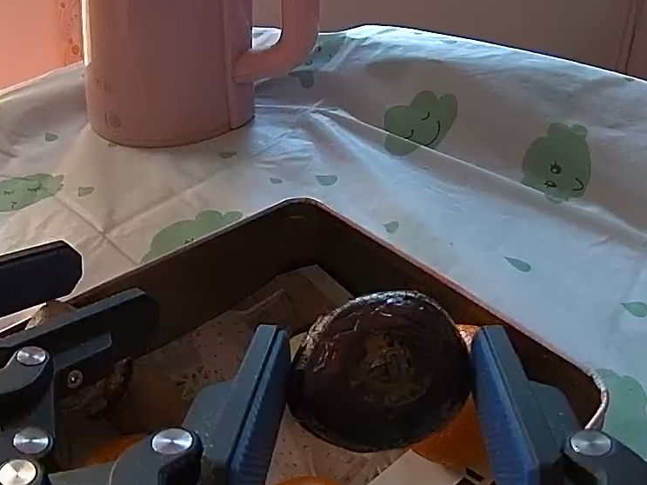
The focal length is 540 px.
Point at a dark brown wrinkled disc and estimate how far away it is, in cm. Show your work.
Location: (381, 369)
Opposite edges: (294, 416), (458, 334)
Apparent span = sqrt((458 - 294)^2 + (416 - 334)^2) = 183 px
Physical span: about 4.1 cm
Depth = focal length * physical span / apparent span = 540 * 4.1 / 183 = 12.1 cm
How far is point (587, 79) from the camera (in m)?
0.33
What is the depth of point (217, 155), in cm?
35.3
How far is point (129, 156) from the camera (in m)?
0.35
